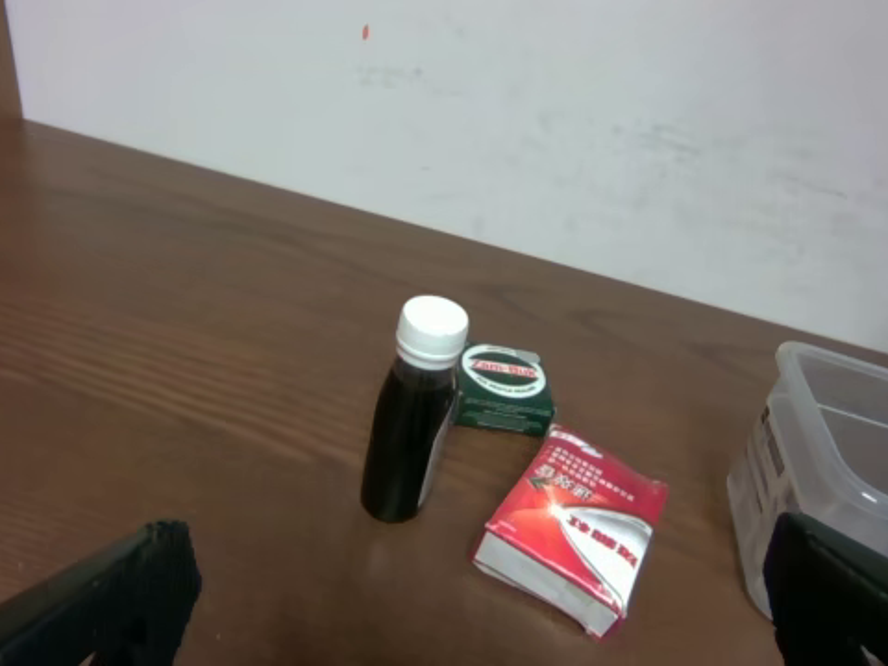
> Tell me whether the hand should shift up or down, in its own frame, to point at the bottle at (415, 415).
down
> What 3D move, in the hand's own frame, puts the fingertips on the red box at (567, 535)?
right 4.6 cm; down 13.1 cm; forward 13.5 cm
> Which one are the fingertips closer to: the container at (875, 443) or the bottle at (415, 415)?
bottle
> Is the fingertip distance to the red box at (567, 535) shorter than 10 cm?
no
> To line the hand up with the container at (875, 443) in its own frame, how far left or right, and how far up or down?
right 22.3 cm; down 12.4 cm
